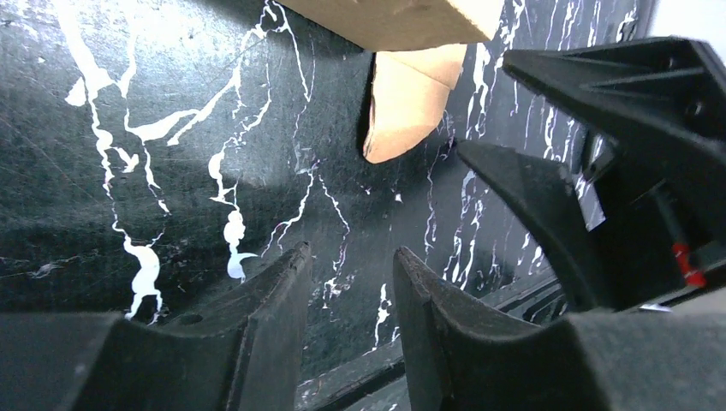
1. Is the point at (401, 209) farther from the camera than the point at (320, 93)?
yes
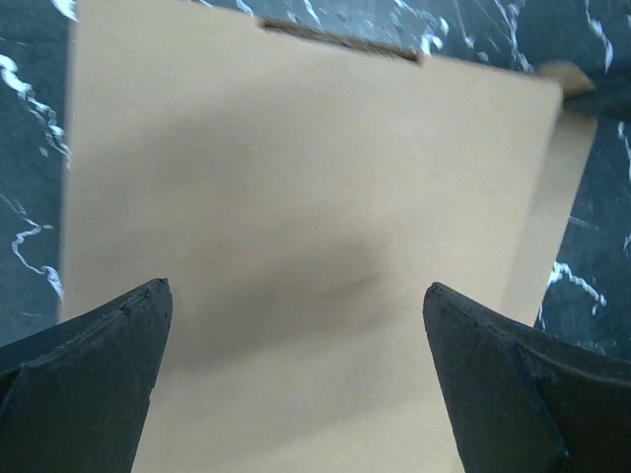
2. Is the point at (570, 61) farther from the camera than the point at (544, 403)?
yes
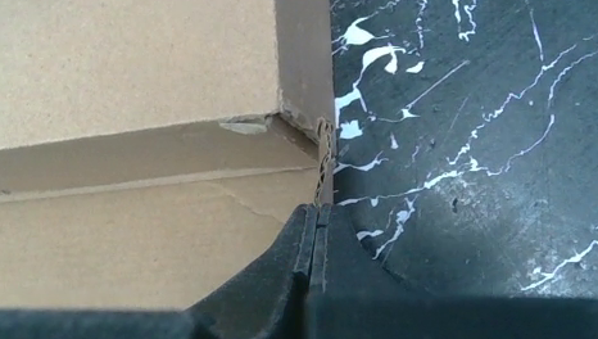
3. Is the point at (71, 136) farther from the camera than the point at (434, 242)?
no
